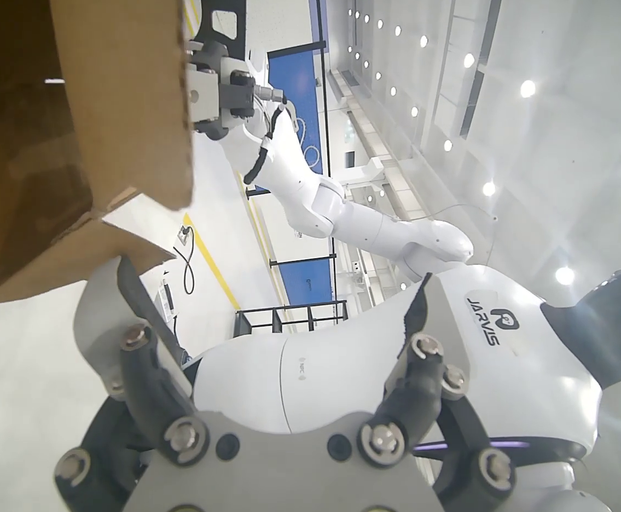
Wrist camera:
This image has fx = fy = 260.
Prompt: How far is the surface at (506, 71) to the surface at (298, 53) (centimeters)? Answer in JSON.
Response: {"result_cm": 334.6}

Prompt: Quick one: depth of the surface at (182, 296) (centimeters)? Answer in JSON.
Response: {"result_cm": 161.9}

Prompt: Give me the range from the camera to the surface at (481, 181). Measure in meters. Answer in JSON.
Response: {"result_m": 4.707}

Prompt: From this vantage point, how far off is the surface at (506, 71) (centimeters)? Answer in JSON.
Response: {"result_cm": 383.8}

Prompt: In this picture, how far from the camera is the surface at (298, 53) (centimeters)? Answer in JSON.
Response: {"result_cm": 247.0}

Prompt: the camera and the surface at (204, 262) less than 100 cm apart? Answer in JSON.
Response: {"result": false}

